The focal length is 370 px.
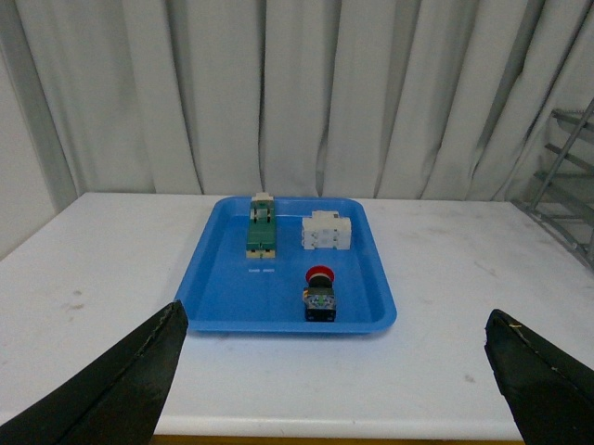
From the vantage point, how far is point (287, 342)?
0.430 m

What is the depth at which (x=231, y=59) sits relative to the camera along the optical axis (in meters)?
0.595

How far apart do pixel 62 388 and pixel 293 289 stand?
44.6 cm

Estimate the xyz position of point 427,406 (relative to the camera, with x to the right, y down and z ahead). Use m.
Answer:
(0.128, 0.176, 0.362)

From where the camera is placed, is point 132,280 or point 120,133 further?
point 120,133

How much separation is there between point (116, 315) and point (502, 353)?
469 mm

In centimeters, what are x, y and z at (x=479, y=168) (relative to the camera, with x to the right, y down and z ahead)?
(34.8, -11.4, 70.2)

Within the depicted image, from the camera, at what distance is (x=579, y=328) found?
0.456 meters

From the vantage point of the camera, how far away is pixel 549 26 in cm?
55.9

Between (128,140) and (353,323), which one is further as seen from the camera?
(128,140)

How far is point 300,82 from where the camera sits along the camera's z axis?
60.7 cm

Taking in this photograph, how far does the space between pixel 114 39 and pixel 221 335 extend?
489 millimetres

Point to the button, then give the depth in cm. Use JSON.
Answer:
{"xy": [319, 295], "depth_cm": 44.9}

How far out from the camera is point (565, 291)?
0.515m

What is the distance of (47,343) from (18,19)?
509mm

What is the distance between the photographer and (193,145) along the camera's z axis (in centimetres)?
69.5

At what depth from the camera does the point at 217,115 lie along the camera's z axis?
64.9 centimetres

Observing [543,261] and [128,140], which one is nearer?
[543,261]
